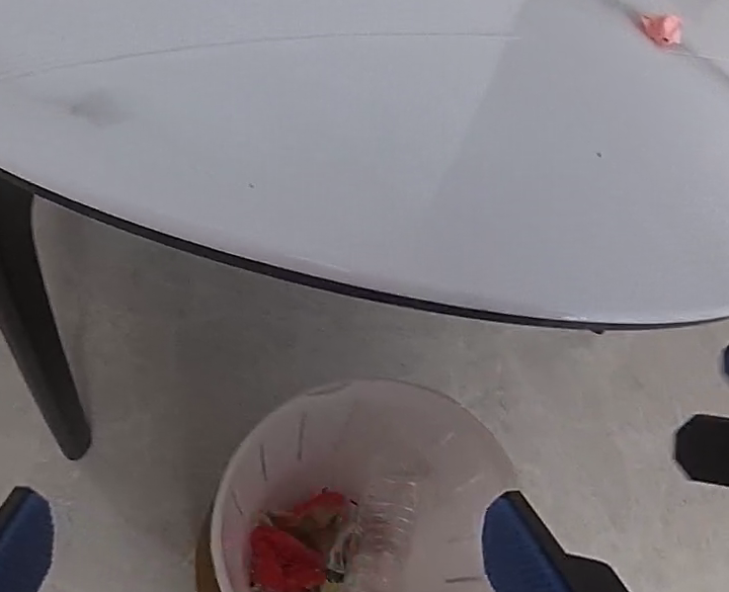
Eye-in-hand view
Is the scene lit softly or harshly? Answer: Softly
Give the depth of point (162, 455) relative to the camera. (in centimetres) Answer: 94.6 cm
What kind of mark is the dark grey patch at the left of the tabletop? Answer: Smudge
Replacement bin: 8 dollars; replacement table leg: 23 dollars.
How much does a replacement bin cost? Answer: 8 dollars
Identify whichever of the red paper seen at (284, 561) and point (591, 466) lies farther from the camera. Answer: point (591, 466)
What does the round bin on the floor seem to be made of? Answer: Translucent plastic
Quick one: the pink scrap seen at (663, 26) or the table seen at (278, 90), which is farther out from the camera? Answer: the pink scrap
